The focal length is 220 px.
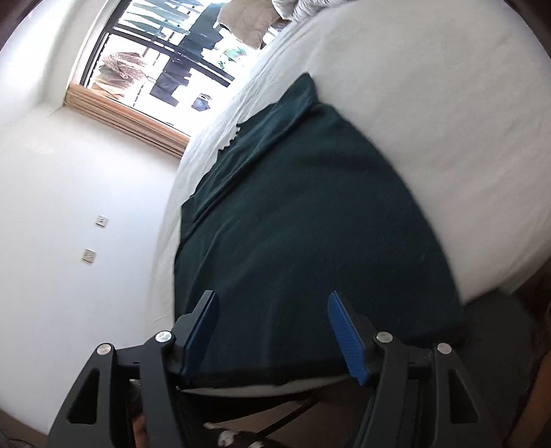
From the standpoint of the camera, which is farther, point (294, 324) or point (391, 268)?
point (294, 324)

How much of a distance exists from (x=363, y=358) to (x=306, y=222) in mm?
140

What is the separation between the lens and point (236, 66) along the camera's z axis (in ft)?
7.407

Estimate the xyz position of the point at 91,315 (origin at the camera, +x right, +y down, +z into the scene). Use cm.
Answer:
(-121.8, 58.5, 98.3)

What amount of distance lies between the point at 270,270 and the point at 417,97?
21.9 centimetres

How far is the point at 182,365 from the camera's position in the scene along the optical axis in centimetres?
5.9

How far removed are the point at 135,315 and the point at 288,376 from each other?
156.8 centimetres

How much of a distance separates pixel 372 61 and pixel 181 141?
2712 millimetres

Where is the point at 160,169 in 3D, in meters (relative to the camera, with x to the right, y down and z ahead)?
(-1.325, -0.644, 2.264)

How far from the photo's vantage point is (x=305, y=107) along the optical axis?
0.278 metres

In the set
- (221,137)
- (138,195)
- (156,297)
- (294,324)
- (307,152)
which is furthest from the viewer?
(138,195)

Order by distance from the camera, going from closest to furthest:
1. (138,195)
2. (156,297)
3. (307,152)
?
(307,152) < (156,297) < (138,195)

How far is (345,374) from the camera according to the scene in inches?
4.30

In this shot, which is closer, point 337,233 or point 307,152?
point 337,233

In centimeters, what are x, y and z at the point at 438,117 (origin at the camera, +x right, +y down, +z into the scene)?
(13.3, -9.0, 12.9)

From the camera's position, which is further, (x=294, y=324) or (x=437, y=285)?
(x=294, y=324)

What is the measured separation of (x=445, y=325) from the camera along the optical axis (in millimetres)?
82

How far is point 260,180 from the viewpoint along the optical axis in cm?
29.0

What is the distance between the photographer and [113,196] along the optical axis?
161.8 cm

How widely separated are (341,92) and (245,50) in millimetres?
2250

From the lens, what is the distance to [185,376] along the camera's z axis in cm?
5.6

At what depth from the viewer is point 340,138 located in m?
0.206

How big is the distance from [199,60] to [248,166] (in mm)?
2751
